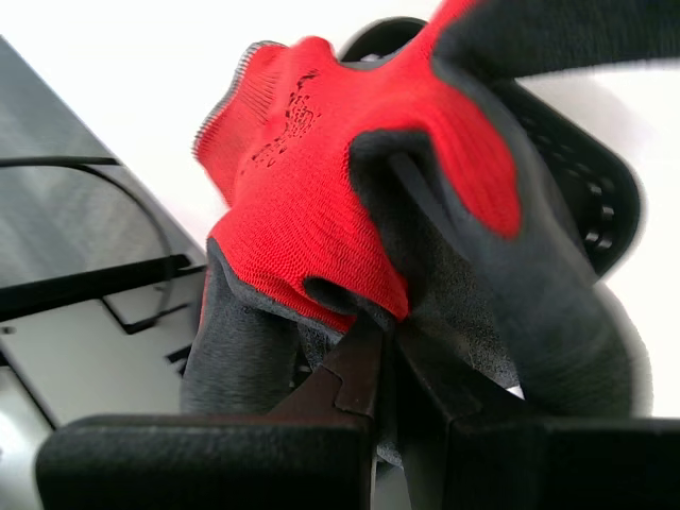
more distant of the point at x=439, y=455 / the point at x=381, y=345:
the point at x=381, y=345
depth reading for the point at x=412, y=474:
8 cm
range offset the point at x=19, y=363 behind the point at x=376, y=355:
28 cm
range to the point at x=326, y=391:
6 cm
the point at x=445, y=460 z distance from camera:
6 cm
distance from the point at x=326, y=391 to the point at x=439, y=455:
2 cm
